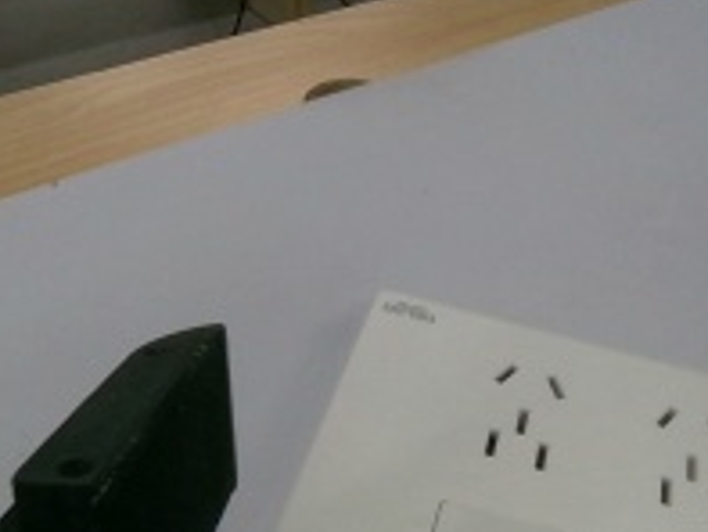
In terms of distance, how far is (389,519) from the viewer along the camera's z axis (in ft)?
0.567

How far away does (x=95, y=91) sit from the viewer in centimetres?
37.2

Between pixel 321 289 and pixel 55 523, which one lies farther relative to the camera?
pixel 321 289

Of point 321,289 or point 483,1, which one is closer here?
point 321,289

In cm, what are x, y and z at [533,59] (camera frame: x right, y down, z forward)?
(8.9, -10.2, 38.8)

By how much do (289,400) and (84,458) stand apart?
157 millimetres

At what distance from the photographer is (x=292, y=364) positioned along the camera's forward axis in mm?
236

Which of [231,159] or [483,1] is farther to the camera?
[483,1]

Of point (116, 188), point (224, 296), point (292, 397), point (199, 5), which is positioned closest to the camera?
point (292, 397)

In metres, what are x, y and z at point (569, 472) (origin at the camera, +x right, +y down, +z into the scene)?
(0.053, 0.050, 0.184)

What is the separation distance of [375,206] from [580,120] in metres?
0.117

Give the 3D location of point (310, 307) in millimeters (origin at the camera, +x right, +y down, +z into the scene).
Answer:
(-14, 14, 254)

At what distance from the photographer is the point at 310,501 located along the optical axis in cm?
17.5

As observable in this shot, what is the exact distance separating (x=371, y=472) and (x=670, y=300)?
14.3cm

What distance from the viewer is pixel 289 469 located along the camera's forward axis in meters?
0.209

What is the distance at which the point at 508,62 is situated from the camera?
15.11 inches

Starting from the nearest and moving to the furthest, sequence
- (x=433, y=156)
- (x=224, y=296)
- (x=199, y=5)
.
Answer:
(x=224, y=296) → (x=433, y=156) → (x=199, y=5)

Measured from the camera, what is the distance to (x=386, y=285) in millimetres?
264

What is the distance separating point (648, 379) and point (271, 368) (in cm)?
10.9

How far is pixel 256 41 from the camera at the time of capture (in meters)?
0.418

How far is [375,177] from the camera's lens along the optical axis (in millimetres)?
307

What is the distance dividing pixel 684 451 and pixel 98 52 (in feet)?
5.080

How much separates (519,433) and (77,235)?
0.537 ft
